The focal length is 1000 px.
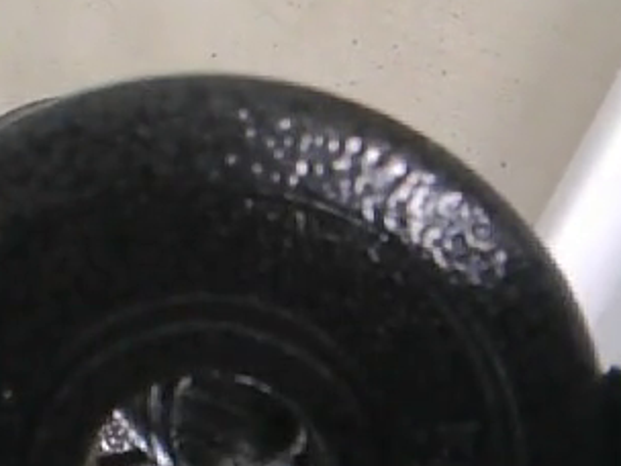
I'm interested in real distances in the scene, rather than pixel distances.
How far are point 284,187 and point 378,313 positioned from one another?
0.02 metres

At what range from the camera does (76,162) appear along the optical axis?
4.02 inches

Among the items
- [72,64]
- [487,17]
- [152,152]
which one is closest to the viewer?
[152,152]

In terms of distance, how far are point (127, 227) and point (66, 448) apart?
26 millimetres

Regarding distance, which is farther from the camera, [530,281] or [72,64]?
[72,64]

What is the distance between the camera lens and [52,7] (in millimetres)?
437

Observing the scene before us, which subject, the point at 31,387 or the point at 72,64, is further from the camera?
the point at 72,64

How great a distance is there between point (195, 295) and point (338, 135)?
2.3cm

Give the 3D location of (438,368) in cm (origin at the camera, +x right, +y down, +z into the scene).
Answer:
(1.3, 1.4, 11.1)

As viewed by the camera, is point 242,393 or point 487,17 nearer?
point 242,393

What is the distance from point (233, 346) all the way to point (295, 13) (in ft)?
0.77

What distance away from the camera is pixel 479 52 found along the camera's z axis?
27.8 cm

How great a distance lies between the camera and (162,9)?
37.8 cm

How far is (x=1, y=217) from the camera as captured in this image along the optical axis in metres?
0.10

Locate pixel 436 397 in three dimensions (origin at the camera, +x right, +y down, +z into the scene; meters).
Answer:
(0.013, 0.018, 0.112)

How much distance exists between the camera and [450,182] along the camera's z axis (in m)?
0.11

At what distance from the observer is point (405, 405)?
11.2cm

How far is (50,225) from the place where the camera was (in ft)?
0.34

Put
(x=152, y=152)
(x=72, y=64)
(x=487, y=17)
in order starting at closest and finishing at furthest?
(x=152, y=152)
(x=487, y=17)
(x=72, y=64)

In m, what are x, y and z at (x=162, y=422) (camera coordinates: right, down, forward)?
(-0.016, 0.020, 0.106)

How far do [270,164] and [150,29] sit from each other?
29.6 centimetres

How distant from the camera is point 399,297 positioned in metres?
0.11
